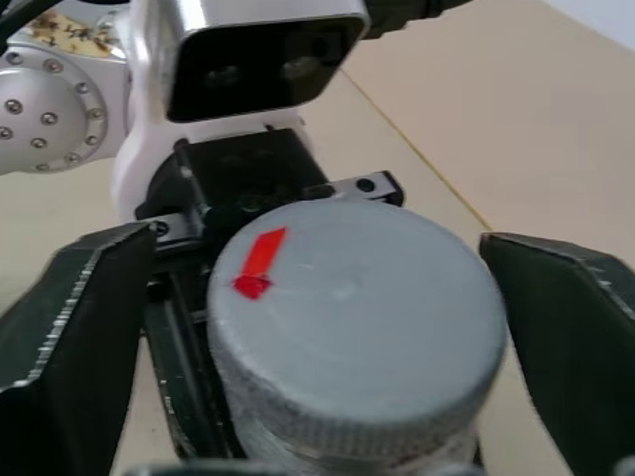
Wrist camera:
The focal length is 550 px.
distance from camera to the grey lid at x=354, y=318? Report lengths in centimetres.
8.4 centimeters

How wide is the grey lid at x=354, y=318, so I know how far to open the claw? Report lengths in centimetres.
4.6 centimeters

